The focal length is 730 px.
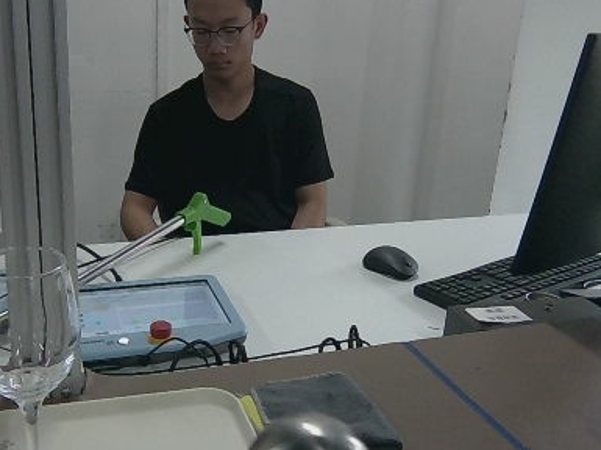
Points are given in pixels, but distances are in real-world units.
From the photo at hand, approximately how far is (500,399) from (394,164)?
2.12 metres

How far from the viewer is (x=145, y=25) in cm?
252.4

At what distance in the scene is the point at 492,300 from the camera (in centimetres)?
120.8

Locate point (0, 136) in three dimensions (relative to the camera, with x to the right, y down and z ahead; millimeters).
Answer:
(-246, -73, 587)

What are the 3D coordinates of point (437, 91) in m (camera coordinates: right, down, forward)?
(0.477, -0.464, 2.589)

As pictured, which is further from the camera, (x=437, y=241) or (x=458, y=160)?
(x=458, y=160)

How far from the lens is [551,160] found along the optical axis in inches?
36.29

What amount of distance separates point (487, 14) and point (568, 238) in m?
1.52

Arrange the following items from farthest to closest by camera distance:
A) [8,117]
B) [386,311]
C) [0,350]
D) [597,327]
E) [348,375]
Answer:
[386,311]
[597,327]
[348,375]
[8,117]
[0,350]

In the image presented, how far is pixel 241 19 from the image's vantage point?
5.574 feet

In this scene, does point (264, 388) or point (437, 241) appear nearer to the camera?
point (264, 388)

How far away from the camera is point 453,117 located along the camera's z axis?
254.5 cm

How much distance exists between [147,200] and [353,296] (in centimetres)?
75.5

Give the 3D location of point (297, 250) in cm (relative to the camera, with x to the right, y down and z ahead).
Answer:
(-0.7, 5.1, 142.5)

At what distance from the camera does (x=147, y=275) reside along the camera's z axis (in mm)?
1255

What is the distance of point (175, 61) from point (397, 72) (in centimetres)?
81.8

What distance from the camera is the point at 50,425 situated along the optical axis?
63.4 centimetres

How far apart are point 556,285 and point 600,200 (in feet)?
0.99

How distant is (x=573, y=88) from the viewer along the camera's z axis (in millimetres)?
892

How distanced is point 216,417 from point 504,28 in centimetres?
196.9

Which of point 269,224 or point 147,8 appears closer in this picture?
point 269,224

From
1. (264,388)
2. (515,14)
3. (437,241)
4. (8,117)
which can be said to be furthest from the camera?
(515,14)

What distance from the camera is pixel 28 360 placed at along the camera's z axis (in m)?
0.48
